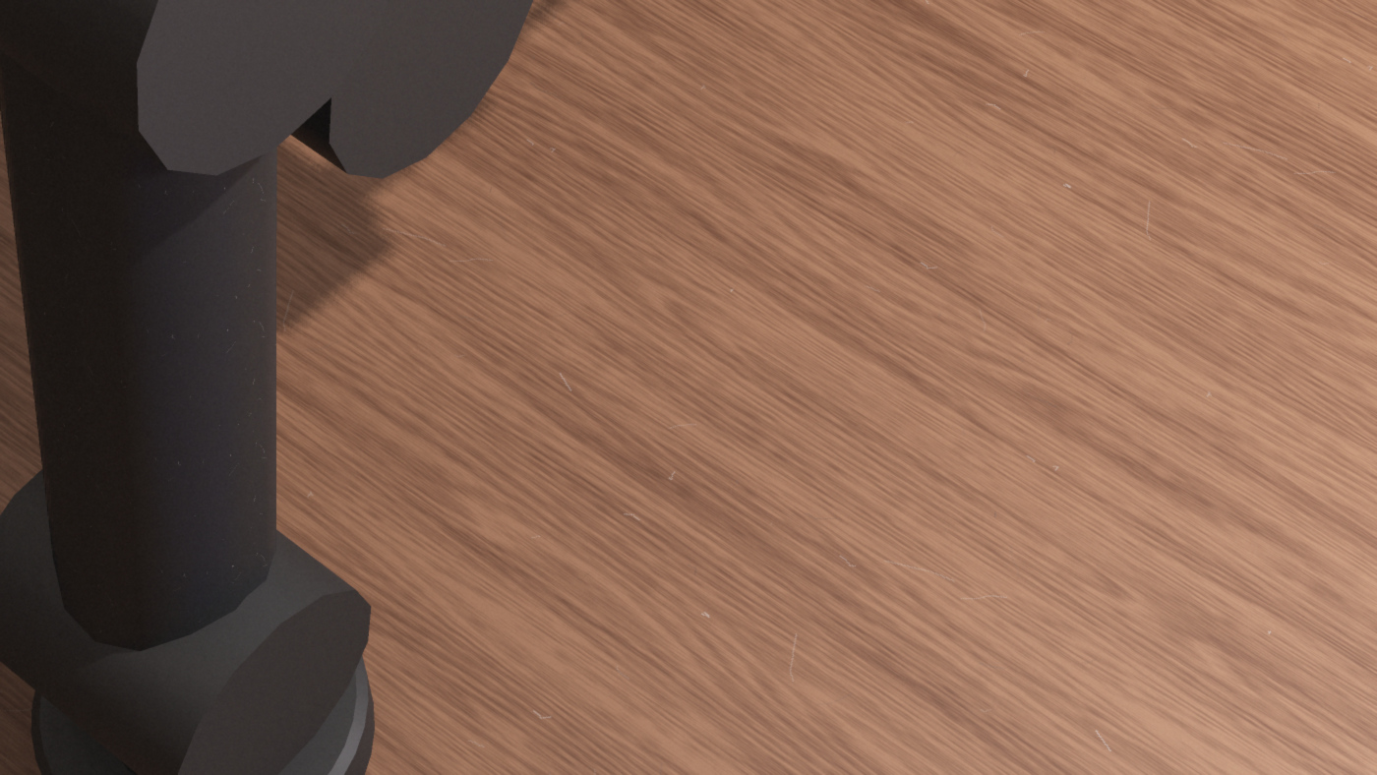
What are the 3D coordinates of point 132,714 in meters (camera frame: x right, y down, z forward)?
(-0.187, 0.110, 0.828)

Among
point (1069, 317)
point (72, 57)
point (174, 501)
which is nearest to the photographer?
point (72, 57)

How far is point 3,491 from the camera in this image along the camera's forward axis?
1019 mm

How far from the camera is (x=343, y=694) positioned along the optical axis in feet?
3.071

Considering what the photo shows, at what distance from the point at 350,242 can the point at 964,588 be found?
312 mm

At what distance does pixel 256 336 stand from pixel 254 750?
0.644ft

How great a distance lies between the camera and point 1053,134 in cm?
112.5

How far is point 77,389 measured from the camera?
72.6 cm

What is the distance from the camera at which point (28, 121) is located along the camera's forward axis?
2.129 ft

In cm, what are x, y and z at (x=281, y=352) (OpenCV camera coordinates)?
(-17.5, -1.5, 105.7)

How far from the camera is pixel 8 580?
2.767 ft

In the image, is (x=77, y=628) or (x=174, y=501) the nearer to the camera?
(x=174, y=501)

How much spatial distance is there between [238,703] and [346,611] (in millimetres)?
53

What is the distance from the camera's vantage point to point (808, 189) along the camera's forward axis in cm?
110.7

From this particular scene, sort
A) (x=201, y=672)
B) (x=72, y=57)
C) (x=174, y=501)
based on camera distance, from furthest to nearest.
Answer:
(x=201, y=672)
(x=174, y=501)
(x=72, y=57)

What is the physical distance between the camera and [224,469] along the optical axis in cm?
76.4

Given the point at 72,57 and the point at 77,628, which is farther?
the point at 77,628

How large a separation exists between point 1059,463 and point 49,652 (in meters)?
0.426

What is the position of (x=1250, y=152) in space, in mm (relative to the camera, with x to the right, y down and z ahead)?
(257, -107, 1121)

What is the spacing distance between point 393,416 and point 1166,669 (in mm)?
337

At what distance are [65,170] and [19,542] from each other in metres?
0.229

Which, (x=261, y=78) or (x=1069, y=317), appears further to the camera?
(x=1069, y=317)

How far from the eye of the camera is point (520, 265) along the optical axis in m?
1.083
